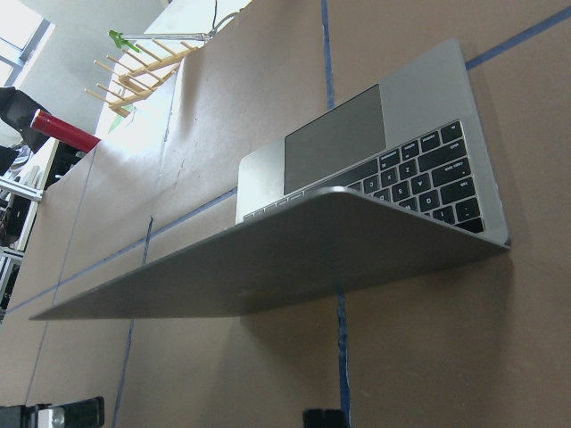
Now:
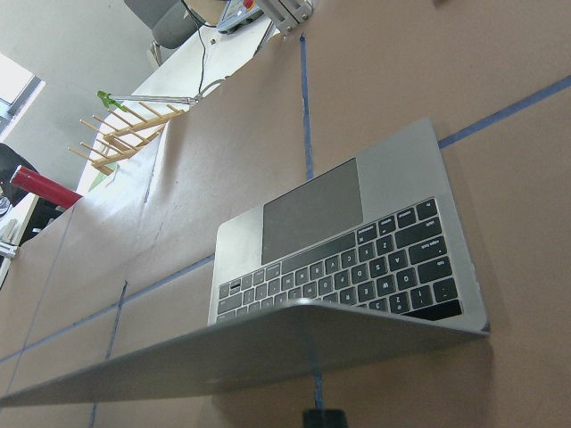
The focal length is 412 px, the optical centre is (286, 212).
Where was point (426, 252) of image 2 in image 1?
[450, 174]
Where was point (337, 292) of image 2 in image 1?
hidden
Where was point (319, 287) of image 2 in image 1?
hidden
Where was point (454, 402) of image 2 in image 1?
[473, 312]
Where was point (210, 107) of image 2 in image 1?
[225, 42]
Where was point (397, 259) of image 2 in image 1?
[420, 183]
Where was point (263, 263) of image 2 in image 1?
[286, 193]
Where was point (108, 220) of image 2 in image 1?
[129, 160]
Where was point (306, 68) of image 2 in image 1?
out of view
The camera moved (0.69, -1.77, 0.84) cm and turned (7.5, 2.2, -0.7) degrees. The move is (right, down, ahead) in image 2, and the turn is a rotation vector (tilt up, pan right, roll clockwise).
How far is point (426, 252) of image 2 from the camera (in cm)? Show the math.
Match in image 1: (450, 174)
Lens distortion: small
Without the rotation = (450, 174) rotated by (-7.5, -2.2, 0.7) degrees = (432, 230)
Shift in y = 230 − 252 = -22 px
Pixels from centre = 230 − 212 = 18 px
Depth = (focal length × move down − pixels from centre × move ahead) / shift = (412 × (-1.77) − 18 × 0.84) / (-22) = (-729.24 − 15.12) / (-22) = -744.36 / (-22) = 33.8 cm
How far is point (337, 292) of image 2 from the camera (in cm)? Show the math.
Match in image 1: hidden, so can't triangulate
Depth by eye ≈ 38.0 cm
